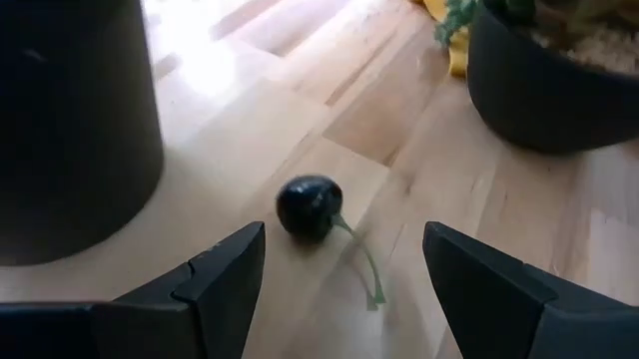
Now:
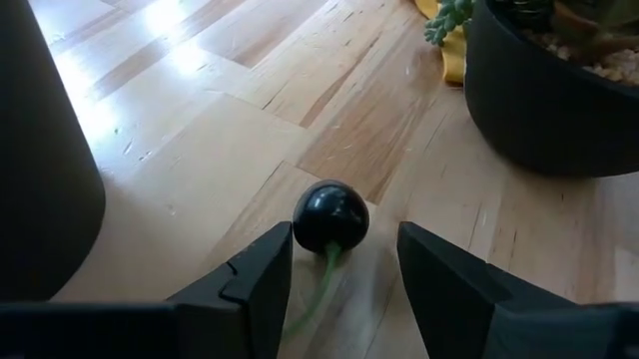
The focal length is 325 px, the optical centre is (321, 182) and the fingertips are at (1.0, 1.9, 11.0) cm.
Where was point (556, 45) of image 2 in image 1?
[539, 36]
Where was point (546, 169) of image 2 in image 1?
[535, 145]
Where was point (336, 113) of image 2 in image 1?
[356, 96]
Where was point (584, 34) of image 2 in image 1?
[560, 25]
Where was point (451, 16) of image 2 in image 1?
[457, 18]
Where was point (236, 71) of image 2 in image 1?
[270, 59]
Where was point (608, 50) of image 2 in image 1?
[579, 37]
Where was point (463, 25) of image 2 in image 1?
[468, 26]
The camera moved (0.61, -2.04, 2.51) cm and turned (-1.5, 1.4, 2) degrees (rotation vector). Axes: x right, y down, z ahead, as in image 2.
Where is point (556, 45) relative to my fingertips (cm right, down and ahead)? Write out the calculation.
In image 1: (539, 36)
Lens distortion: small
Without the rotation = (539, 36) rotated by (1.5, -1.4, -2) degrees = (525, 21)
Disparity in x = 525 - 556 = -31 px
Pixels from centre = 525 - 321 = 204 px
Depth = (focal length * move right - pixels from centre * move ahead) / disparity = (325 * 0.61 - 204 * 2.51) / (-31) = (198.25 - 512.04) / (-31) = -313.79 / (-31) = 10.1 cm
Right of the camera = (x - centre x) * depth / focal length = (556 - 321) * 10.1 / 325 = 7.3 cm
Down from the camera = (y - centre y) * depth / focal length = (45 - 182) * 10.1 / 325 = -4.3 cm
Offset = (right, down, depth) - fingertips = (7.3, -4.3, 10.1) - (1.0, 1.9, 11.0) = (6.3, -6.2, -0.9) cm
Between the fingers? no
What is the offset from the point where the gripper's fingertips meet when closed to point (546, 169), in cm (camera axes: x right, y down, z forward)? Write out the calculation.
In image 1: (535, 145)
Lens distortion: small
Without the rotation = (535, 145) rotated by (1.5, -1.4, -2) degrees = (523, 130)
Disparity in y = 130 - 169 = -39 px
Pixels from centre = 130 - 182 = -52 px
Depth = (focal length * move down - pixels from centre * move ahead) / disparity = (325 * (-2.04) - (-52) * 2.51) / (-39) = (-663 - (-130.52)) / (-39) = -532.48 / (-39) = 13.7 cm
Right of the camera ≈ 9.7 cm
Down from the camera ≈ -0.6 cm
Offset = (right, down, depth) - fingertips = (9.7, -0.6, 13.7) - (1.0, 1.9, 11.0) = (8.7, -2.5, 2.7) cm
Between the fingers? no
